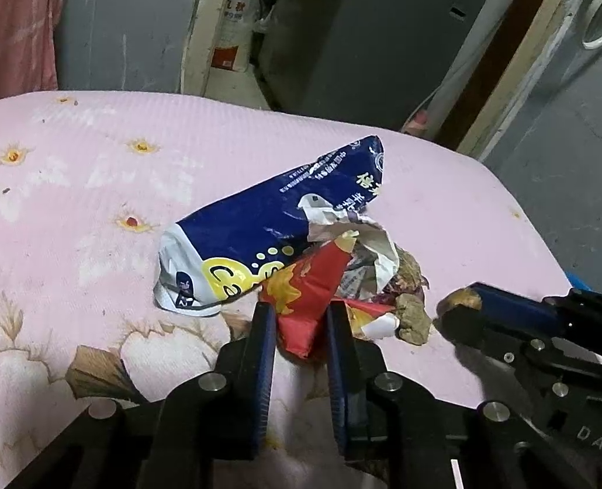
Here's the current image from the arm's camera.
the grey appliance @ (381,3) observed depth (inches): 31.9
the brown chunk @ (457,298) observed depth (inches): 6.5
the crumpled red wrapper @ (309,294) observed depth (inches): 4.6
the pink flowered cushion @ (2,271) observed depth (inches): 3.9
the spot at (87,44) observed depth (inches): 16.4
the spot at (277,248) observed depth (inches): 6.1
